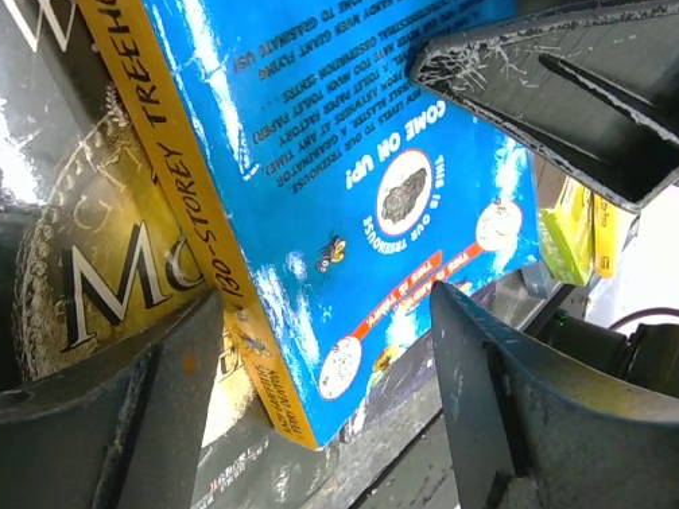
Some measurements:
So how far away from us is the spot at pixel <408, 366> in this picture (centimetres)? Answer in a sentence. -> In camera coordinates, the spot at pixel <408, 366> has a depth of 27.9 cm.
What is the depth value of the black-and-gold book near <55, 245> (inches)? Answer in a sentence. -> The estimated depth of the black-and-gold book near <55, 245> from the camera is 4.2 in.
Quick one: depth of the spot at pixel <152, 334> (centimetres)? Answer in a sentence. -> From where the picture was taken, the spot at pixel <152, 334> is about 10.6 cm away.
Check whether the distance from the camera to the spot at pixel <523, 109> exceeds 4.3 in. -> yes
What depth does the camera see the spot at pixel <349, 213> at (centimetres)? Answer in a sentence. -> The spot at pixel <349, 213> appears at a camera distance of 15.0 cm.
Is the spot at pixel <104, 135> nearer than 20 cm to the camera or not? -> yes
